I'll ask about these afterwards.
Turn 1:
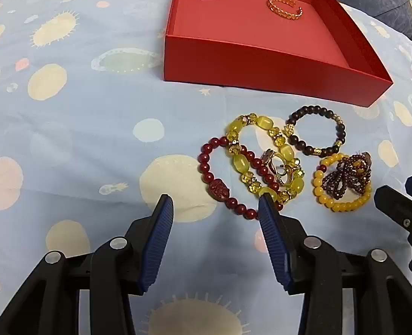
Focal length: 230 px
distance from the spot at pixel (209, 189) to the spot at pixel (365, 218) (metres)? 0.145 m.
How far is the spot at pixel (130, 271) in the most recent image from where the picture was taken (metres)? 0.072 m.
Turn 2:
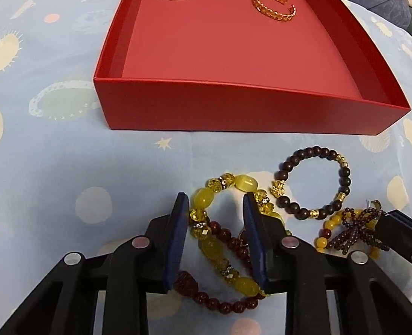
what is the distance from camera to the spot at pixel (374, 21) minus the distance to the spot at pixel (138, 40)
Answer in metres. 0.135 m.
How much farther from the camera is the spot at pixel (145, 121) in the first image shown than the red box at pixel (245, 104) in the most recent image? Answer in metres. 0.049 m.
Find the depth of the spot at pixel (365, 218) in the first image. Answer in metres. 0.170 m.
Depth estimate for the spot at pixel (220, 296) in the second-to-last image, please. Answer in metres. 0.136 m.
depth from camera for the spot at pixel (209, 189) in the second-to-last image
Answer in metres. 0.161 m.
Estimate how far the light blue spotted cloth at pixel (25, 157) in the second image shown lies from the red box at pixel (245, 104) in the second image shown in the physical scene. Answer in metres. 0.150 m.
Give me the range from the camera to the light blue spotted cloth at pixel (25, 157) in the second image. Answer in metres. 0.125 m.
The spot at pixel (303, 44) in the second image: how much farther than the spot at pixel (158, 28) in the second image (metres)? 0.029 m.
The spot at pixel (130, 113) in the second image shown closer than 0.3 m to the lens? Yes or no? Yes.
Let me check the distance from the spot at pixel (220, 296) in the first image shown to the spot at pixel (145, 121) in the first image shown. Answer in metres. 0.138 m.
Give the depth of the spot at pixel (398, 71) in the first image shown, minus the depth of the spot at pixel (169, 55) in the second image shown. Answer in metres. 0.114 m.
